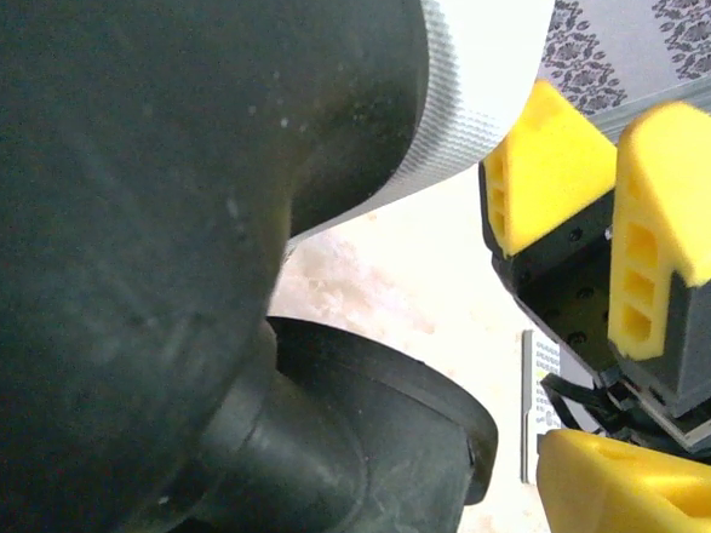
(1) What is the depth value of the spot at (x=631, y=248)? Answer in a sentence.
Solution: From the lens, the spot at (x=631, y=248) is about 12.0 centimeters away.
(2) From this vantage point, how far off is the spot at (x=643, y=517)? Answer in a sentence.
Solution: From where the picture was taken, the spot at (x=643, y=517) is about 6.4 centimeters away.
(3) Which is nearer to the camera, would you say: the spot at (x=594, y=177) or the spot at (x=602, y=532)? Answer in a sentence.
Solution: Measured from the camera, the closer of the spot at (x=594, y=177) and the spot at (x=602, y=532) is the spot at (x=602, y=532).
(4) Tell me how far into the scene the spot at (x=499, y=172) sits, measured from the camera. Answer in a sentence.
Solution: Relative to the camera, the spot at (x=499, y=172) sits at a depth of 17.6 centimeters.
(5) Distance of the spot at (x=574, y=165) from the lens? Answer in a sentence.
Solution: From the viewpoint of this photo, the spot at (x=574, y=165) is 17.5 centimeters away.
(6) How far from the camera would you say the spot at (x=657, y=334) is? Answer in a sentence.
Solution: As far as I can tell, the spot at (x=657, y=334) is 11.9 centimeters from the camera.
(7) If you stretched a string from the spot at (x=657, y=334) straight to the spot at (x=574, y=165), how long would it be? Answer in a sentence.
Solution: The straight-line distance between the spot at (x=657, y=334) and the spot at (x=574, y=165) is 7.8 centimeters.
